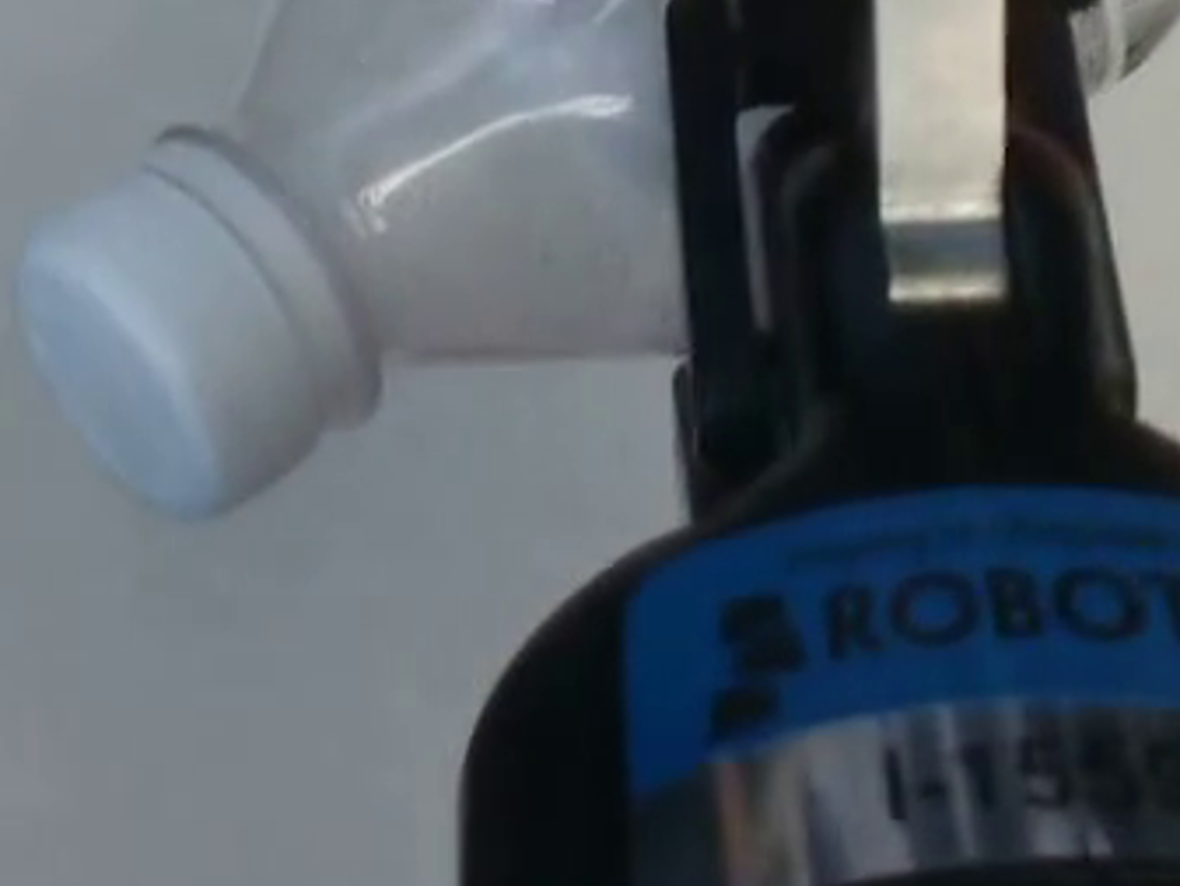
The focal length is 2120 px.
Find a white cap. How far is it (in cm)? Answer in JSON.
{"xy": [190, 330], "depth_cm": 23.2}
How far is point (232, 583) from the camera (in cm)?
60.1
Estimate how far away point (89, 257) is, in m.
0.23
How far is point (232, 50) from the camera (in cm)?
51.8
